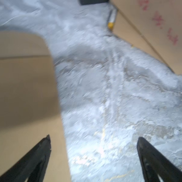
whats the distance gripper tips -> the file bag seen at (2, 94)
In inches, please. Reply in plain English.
The file bag seen at (2, 94) lies roughly 5.7 inches from the fingertips.
